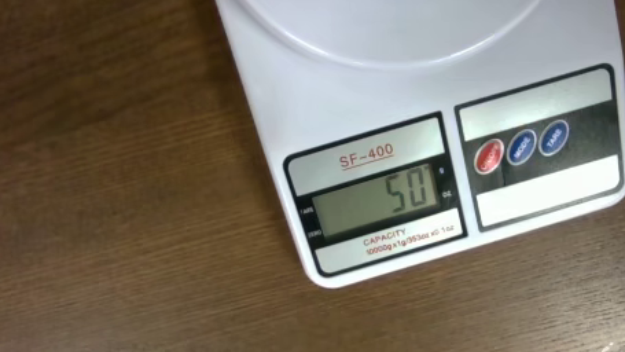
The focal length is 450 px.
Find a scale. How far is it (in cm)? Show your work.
Location: (390, 72)
Endpoints: (262, 143), (618, 37)
Apparent span = sqrt((618 - 262)^2 + (143 - 37)^2) = 371 px
Real span ≈ 15.3 cm
Depth = focal length * real span / apparent span = 450 * 15.3 / 371 = 18.6 cm
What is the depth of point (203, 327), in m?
0.216
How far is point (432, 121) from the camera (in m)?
0.183
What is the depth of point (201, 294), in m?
0.213
